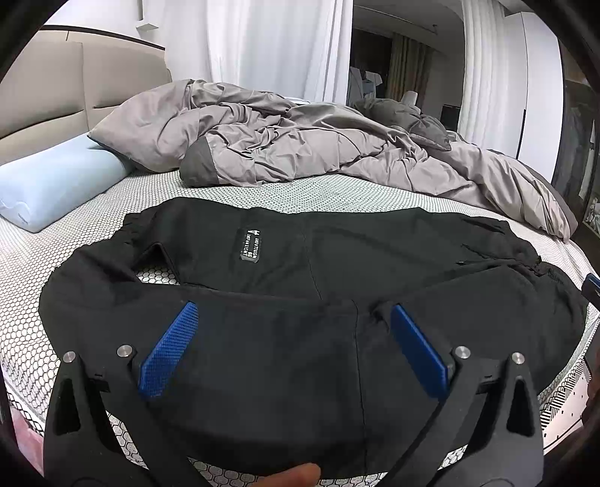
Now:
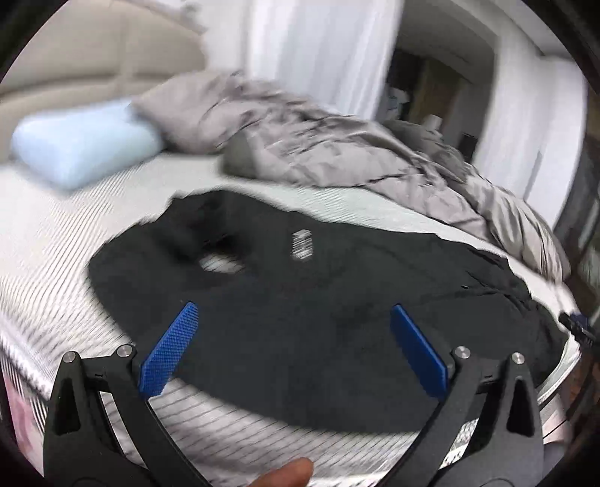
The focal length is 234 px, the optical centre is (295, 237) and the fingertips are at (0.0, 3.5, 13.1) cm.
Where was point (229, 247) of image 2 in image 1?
[162, 258]
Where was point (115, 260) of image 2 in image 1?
[56, 287]
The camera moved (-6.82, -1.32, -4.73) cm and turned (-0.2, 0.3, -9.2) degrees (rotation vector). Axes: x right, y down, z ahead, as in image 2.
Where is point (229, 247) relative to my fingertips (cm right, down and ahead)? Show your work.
Same point in image 1: (162, 258)
Lens distortion: too large to triangulate
Depth ≈ 28.9 cm
Right of the camera ≈ -8.4 cm
Down from the camera ≈ 1.2 cm
Offset = (right, down, depth) - fingertips = (-8.4, 1.2, 28.9) - (0.0, 3.5, 13.1) = (-8.4, -2.3, 15.8) cm
If I closed now, would that point be between the fingertips? no
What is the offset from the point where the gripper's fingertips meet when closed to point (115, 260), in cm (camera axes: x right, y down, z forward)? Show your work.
Same point in image 1: (56, 287)
Lens distortion: too large to triangulate
Depth ≈ 18.6 cm
Right of the camera ≈ -18.5 cm
Down from the camera ≈ 2.4 cm
Offset = (right, down, depth) - fingertips = (-18.5, 2.4, 18.6) - (0.0, 3.5, 13.1) = (-18.5, -1.1, 5.5) cm
If I closed now, would that point be between the fingertips? no
